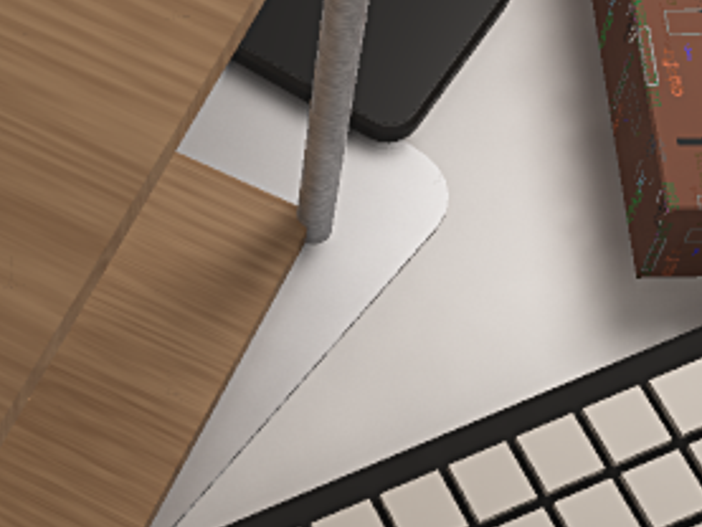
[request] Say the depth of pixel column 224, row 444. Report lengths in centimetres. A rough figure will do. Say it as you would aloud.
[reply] fifty-five centimetres
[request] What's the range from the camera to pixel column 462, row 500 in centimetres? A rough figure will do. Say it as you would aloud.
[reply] fifty-four centimetres
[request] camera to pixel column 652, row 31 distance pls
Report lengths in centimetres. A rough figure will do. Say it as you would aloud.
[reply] fifty-seven centimetres
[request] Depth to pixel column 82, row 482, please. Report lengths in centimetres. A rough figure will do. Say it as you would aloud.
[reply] fifty-three centimetres
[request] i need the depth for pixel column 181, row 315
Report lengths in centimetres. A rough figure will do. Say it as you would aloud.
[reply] fifty-six centimetres
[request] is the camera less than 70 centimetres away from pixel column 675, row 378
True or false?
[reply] true
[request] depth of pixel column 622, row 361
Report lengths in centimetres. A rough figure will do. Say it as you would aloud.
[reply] fifty-six centimetres
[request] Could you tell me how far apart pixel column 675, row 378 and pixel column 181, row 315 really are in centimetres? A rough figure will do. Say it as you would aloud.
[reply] thirteen centimetres
